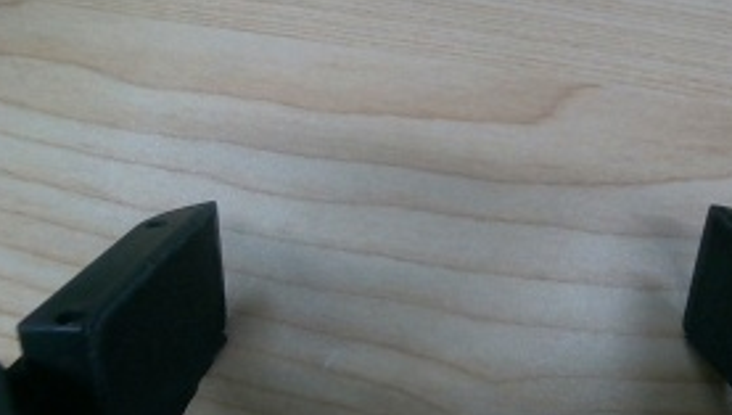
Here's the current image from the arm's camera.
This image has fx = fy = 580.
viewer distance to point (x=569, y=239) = 0.106 m
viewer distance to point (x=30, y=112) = 0.128 m
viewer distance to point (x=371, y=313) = 0.102 m
